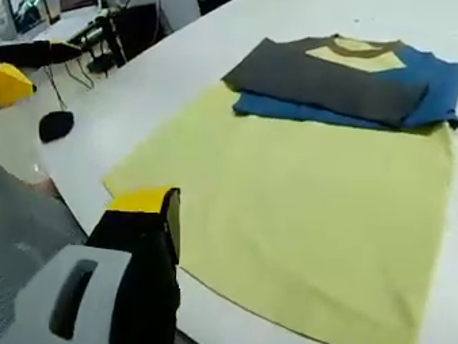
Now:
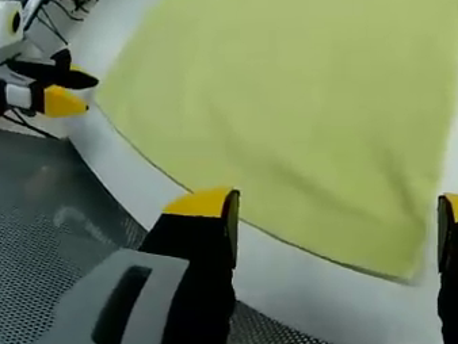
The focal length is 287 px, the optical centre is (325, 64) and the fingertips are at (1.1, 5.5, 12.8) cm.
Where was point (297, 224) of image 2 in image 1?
[319, 325]
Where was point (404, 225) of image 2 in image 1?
[401, 326]
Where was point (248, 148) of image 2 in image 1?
[275, 266]
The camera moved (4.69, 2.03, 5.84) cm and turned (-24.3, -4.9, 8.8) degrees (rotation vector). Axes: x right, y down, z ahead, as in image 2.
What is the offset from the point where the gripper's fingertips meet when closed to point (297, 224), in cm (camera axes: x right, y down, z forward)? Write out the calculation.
Match in image 1: (319, 325)
Lens distortion: too large to triangulate
Depth ~ 13.7 cm
Right of the camera ~ -1.5 cm
Down from the camera ~ 8.6 cm
From the fingertips = (right, down, depth) - fingertips = (-1.5, 8.6, 13.7) - (1.1, 5.5, 12.8) = (-2.6, 3.1, 0.9) cm
Between the fingers? no
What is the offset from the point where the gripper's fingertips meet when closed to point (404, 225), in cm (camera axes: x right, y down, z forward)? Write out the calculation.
Match in image 1: (401, 326)
Lens distortion: too large to triangulate
Depth ~ 12.2 cm
Right of the camera ~ 3.9 cm
Down from the camera ~ 7.9 cm
From the fingertips = (right, down, depth) - fingertips = (3.9, 7.9, 12.2) - (1.1, 5.5, 12.8) = (2.8, 2.4, -0.6) cm
Between the fingers? no
